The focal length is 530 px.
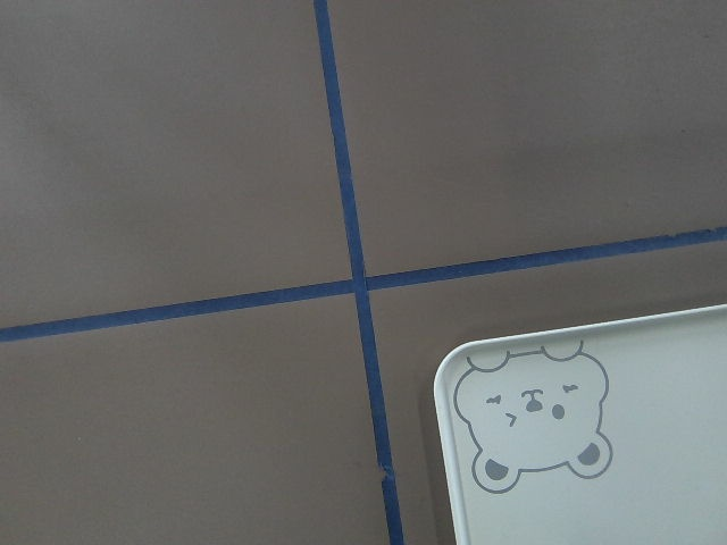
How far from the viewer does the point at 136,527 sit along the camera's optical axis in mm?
372

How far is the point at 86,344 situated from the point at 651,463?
416mm

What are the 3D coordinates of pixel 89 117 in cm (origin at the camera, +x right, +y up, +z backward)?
(-20.4, 11.8, -39.2)

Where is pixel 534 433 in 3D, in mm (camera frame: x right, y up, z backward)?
(122, -113, -380)

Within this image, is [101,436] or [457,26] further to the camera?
[457,26]

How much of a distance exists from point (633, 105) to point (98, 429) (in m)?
0.461

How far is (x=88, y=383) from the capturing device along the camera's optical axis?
14.92 inches

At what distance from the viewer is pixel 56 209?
387mm

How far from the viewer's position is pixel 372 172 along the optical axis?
0.393 m

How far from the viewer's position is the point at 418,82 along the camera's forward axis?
39.8cm

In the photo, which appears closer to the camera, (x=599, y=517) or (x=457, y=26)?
(x=599, y=517)

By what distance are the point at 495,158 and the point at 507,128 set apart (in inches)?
0.96

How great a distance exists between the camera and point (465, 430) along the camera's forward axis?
0.379 m

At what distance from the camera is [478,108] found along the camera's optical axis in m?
0.397

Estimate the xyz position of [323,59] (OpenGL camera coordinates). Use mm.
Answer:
(-31, 163, -398)

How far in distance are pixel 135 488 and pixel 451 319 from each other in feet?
0.839

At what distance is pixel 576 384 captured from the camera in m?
0.383

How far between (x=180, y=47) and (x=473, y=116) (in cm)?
22.6

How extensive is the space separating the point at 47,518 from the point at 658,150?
520 millimetres

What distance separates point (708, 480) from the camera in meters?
0.380

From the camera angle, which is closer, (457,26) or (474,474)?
(474,474)
